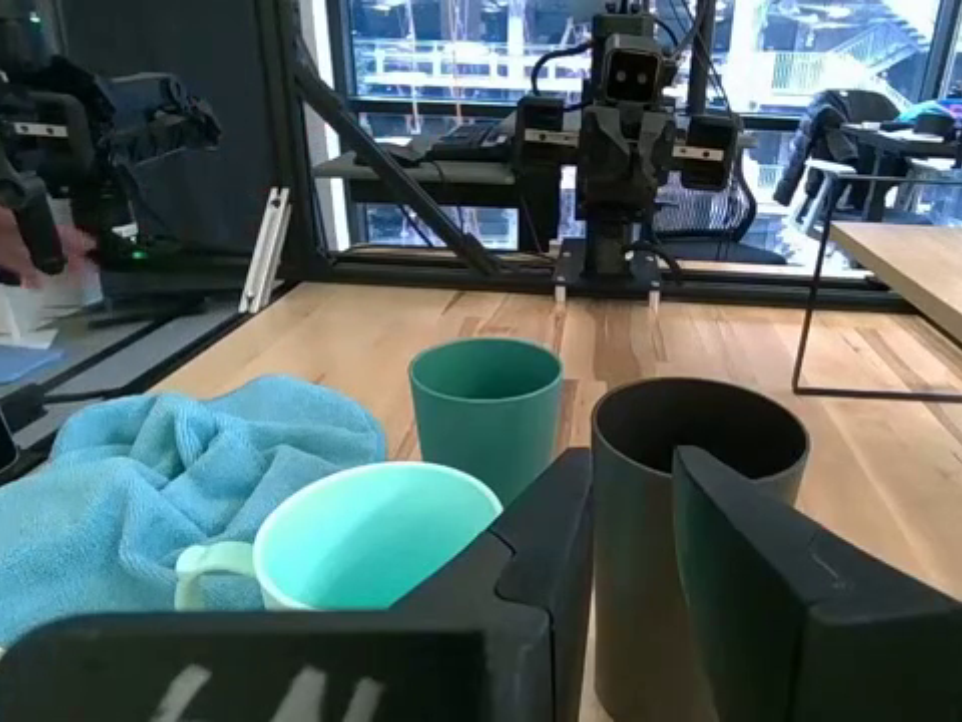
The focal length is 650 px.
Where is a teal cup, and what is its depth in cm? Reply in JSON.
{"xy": [482, 380], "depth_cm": 37.7}
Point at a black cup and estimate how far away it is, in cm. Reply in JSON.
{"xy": [660, 414], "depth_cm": 26.6}
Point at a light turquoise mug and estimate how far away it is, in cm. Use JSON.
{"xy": [367, 532], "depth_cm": 27.1}
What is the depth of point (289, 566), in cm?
24.0
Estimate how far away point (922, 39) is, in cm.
330.5
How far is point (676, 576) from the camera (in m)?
0.217
